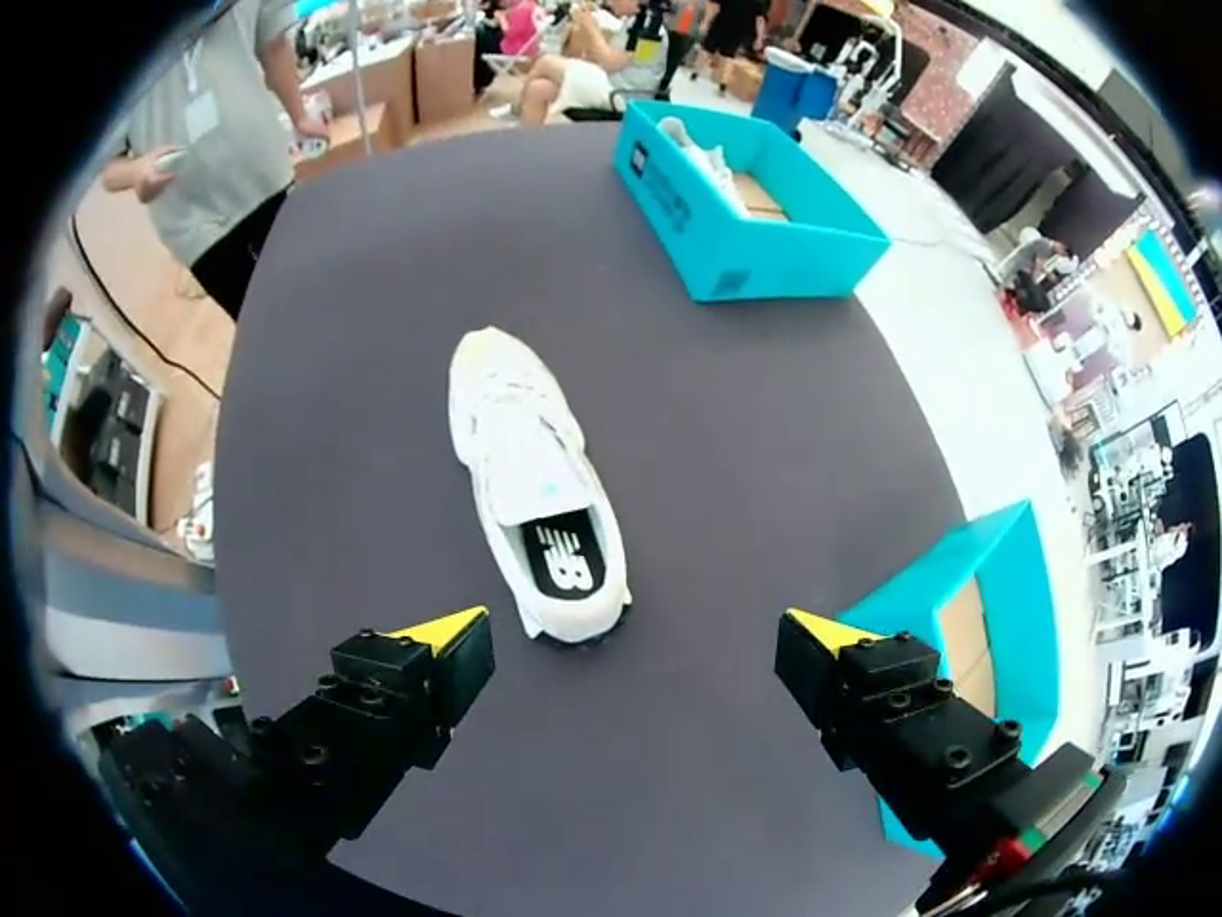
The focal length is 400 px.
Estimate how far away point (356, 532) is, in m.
0.307
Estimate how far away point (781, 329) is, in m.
0.495
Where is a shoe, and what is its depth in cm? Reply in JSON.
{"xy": [545, 511], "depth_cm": 25.8}
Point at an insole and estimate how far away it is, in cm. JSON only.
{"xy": [566, 558], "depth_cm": 30.5}
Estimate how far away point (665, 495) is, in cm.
38.3
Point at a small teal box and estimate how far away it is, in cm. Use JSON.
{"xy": [728, 256], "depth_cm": 40.4}
